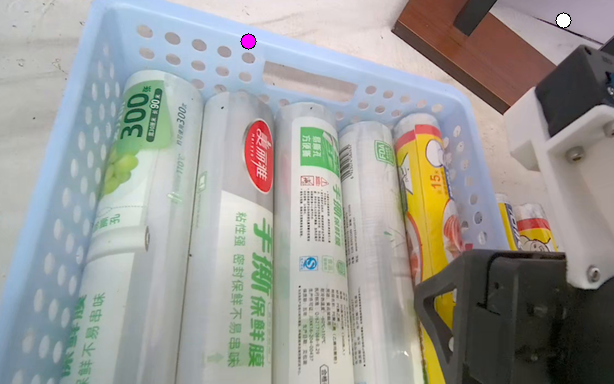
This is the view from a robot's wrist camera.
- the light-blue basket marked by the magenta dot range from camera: 249 millimetres
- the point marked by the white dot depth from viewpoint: 583 millimetres
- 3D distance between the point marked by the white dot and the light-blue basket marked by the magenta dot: 611 millimetres
